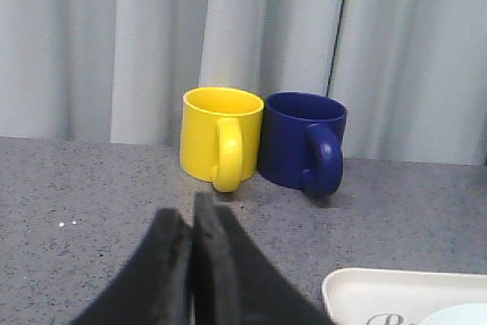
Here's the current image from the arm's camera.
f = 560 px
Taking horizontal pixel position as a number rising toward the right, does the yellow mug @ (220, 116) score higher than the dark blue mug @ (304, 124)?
No

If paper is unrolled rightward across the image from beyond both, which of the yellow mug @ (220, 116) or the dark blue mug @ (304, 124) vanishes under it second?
The dark blue mug

